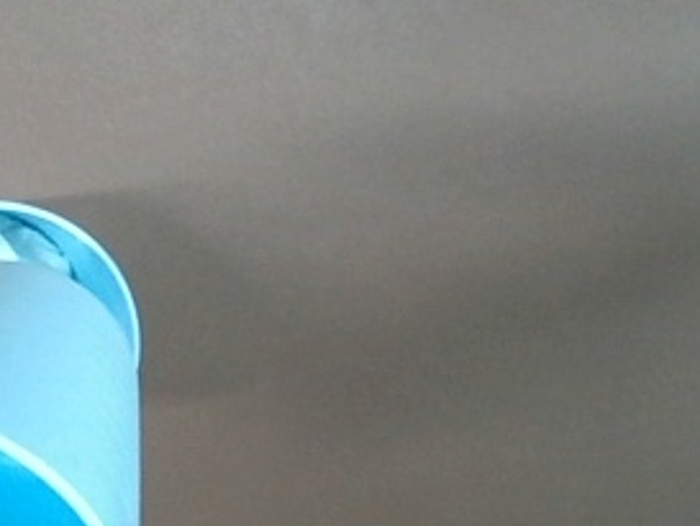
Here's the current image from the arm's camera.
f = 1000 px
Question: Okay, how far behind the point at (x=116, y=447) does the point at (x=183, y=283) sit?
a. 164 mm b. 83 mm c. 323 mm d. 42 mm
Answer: a. 164 mm

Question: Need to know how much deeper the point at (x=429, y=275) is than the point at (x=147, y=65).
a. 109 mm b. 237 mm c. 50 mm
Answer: c. 50 mm

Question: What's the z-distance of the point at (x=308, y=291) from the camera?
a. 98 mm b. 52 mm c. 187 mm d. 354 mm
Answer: d. 354 mm

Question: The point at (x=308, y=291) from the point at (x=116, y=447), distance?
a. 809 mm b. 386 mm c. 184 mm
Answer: c. 184 mm

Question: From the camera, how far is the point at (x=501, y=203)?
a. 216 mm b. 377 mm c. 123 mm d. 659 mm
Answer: b. 377 mm

